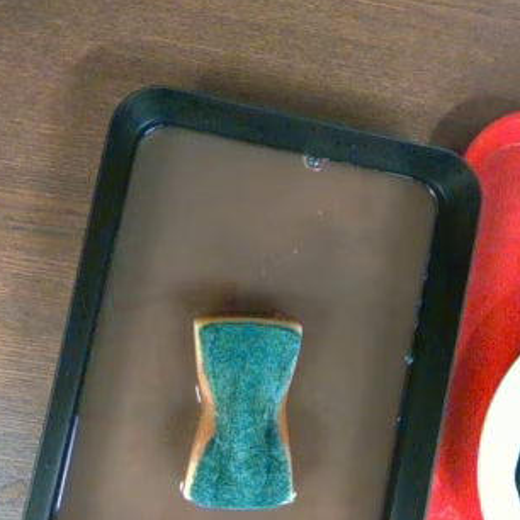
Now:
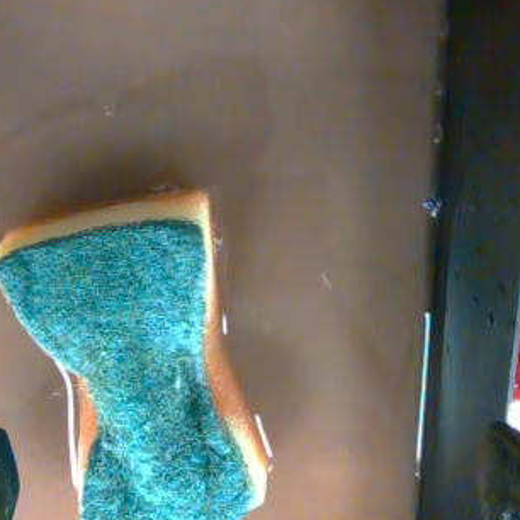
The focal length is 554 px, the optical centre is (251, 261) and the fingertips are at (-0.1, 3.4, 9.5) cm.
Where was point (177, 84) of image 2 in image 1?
[296, 272]
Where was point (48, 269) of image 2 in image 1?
[227, 335]
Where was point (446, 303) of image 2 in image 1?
[409, 411]
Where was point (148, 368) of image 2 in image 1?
[256, 399]
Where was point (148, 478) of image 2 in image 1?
[240, 461]
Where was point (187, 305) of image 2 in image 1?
[283, 372]
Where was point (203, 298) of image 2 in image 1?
[291, 371]
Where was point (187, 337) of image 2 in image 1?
[277, 391]
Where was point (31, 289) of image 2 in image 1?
[214, 343]
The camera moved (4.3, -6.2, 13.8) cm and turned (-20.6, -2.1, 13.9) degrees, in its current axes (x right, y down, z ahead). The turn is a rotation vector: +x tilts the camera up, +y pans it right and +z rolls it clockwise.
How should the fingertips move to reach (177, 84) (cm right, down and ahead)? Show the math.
Same point in image 1: (296, 272)
Lens distortion: small
Corrected for the turn = (296, 272) rotated by (20.6, 2.1, -13.9) degrees = (296, 52)
Shift in x = 296 - 177 = 119 px
Pixels from centre = 296 - 251 = 45 px
Depth = (focal length * move right - pixels from centre * move ahead) / shift = (554 * 4.3 - 45 * 13.8) / 119 = (2382.2 - 621) / 119 = 1761.2 / 119 = 14.8 cm
Right of the camera = (x - centre x) * depth / focal length = (177 - 251) * 14.8 / 554 = -2.0 cm
Down from the camera = (y - centre y) * depth / focal length = (84 - 261) * 14.8 / 554 = -4.7 cm
Offset = (right, down, depth) - fingertips = (-2.0, -4.7, 14.8) - (-0.1, 3.4, 9.5) = (-1.9, -8.1, 5.3) cm
Between the fingers? no
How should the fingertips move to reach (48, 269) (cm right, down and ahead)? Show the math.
Same point in image 1: (227, 335)
Lens distortion: small
Corrected for the turn = (227, 335) rotated by (20.6, 2.1, -13.9) degrees = (241, 136)
Shift in x = 241 - 48 = 193 px
Pixels from centre = 241 - 251 = -10 px
Depth = (focal length * move right - pixels from centre * move ahead) / shift = (554 * 4.3 - (-10) * 13.8) / 193 = (2382.2 - (-138)) / 193 = 2520.2 / 193 = 13.1 cm
Right of the camera = (x - centre x) * depth / focal length = (48 - 251) * 13.1 / 554 = -4.8 cm
Down from the camera = (y - centre y) * depth / focal length = (269 - 261) * 13.1 / 554 = 0.2 cm
Offset = (right, down, depth) - fingertips = (-4.8, 0.2, 13.1) - (-0.1, 3.4, 9.5) = (-4.7, -3.2, 3.6) cm
Between the fingers? no
